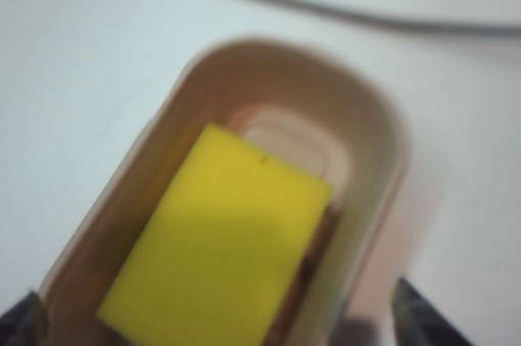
With respect to the rounded beige container at pixel (288, 99), the sponge is positioned to the left in the frame.
Vertical direction in the photo, the sponge to the rounded beige container at pixel (288, 99): up.
